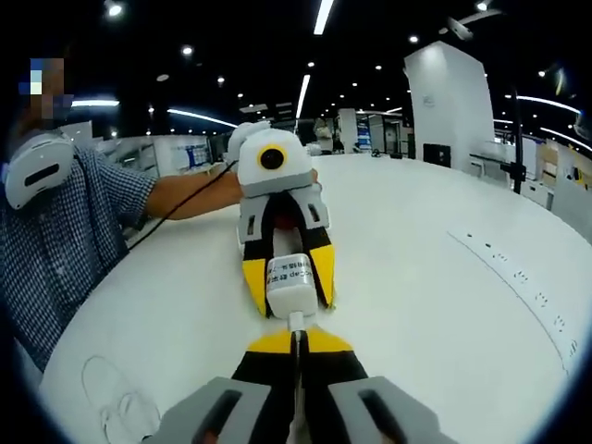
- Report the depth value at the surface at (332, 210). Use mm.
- 373 mm
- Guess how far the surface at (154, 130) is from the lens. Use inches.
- 162.7 in
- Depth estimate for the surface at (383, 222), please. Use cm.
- 30.1 cm
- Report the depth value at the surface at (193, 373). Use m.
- 0.103 m
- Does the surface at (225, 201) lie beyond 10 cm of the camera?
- yes
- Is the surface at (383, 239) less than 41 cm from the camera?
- yes
